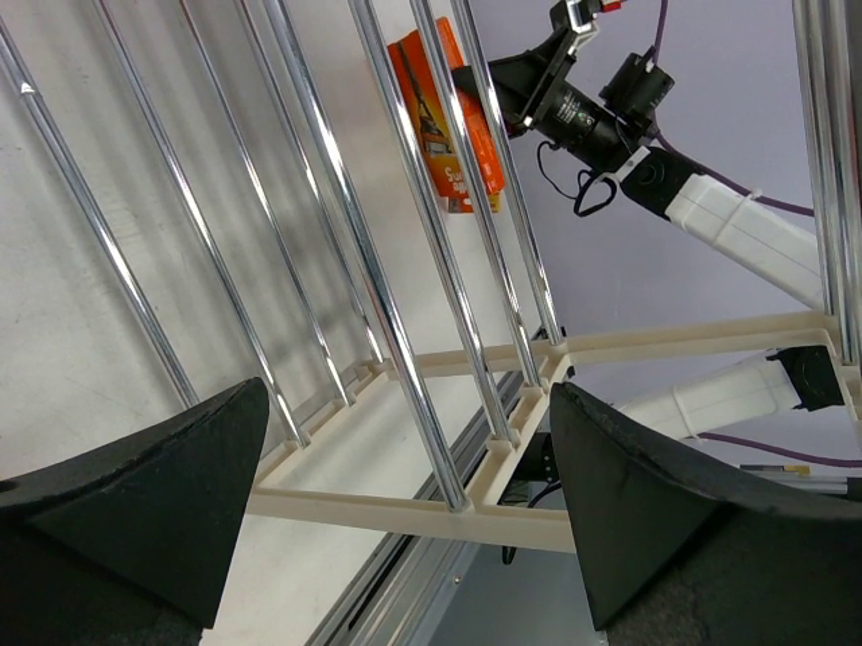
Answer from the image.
**If you faced the camera, which of your ears, left or right, would be farther from the shelf bar at pixel (298, 436)?**
left

**If the robot turns its camera a little to the right, does the shelf bar at pixel (298, 436) move toward the middle of the view?**
no

**Scanning the photo bottom row first and moving up, which gets encountered later, the shelf bar at pixel (298, 436) or the metal rail at pixel (22, 81)?**
the metal rail

**From the camera's view, to which side is the metal rail at pixel (22, 81) displaced from the gripper, right or left?**
left

